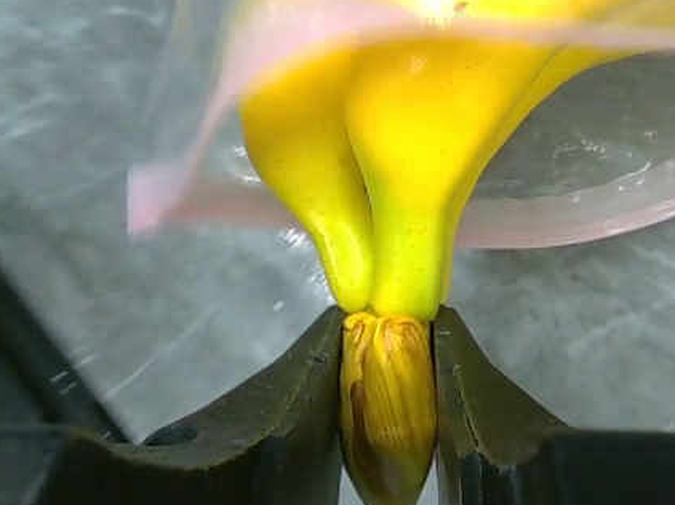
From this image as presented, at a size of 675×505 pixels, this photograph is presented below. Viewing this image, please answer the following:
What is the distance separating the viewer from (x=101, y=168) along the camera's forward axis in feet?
0.872

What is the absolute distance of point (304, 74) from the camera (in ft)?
0.403

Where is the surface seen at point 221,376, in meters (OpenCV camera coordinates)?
(-0.044, 0.048, 0.250)

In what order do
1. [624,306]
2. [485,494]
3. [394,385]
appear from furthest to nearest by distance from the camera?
[624,306] → [394,385] → [485,494]

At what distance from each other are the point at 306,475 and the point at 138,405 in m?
0.186

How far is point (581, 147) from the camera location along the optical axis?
211 millimetres

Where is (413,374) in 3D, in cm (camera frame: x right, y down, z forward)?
(1.5, 2.3, 12.0)

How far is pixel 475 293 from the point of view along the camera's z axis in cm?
22.1

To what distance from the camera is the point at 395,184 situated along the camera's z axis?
124mm

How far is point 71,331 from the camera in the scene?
26.9 cm

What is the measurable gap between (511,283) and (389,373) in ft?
0.367

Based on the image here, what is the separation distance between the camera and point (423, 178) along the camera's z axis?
122mm

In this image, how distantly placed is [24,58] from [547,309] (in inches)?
9.29

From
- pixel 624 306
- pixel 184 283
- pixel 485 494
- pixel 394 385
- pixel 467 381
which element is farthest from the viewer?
pixel 184 283

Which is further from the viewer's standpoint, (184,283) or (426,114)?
(184,283)

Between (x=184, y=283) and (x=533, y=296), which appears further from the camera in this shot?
(x=184, y=283)

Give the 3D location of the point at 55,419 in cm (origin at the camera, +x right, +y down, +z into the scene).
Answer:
(-11.2, 6.7, 26.5)

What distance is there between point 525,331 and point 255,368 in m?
0.103

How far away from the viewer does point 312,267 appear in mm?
239

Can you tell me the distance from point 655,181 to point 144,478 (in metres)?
0.204

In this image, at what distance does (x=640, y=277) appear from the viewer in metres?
0.205

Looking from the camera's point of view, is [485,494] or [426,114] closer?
[485,494]

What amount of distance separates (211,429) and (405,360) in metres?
0.049
